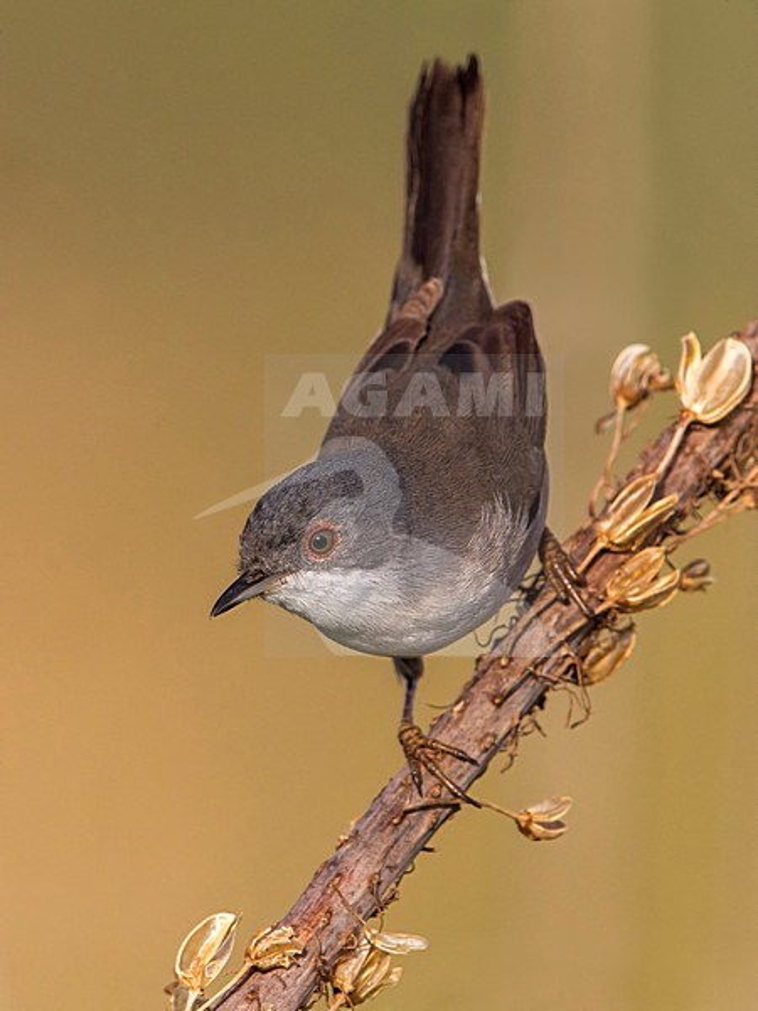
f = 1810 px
The span of the seed capsule at pixel 713,378 from edge to edge is 1.0 cm.
Between the seed capsule at pixel 713,378 and the small bird at pixel 418,440, the lens is nearest to the seed capsule.
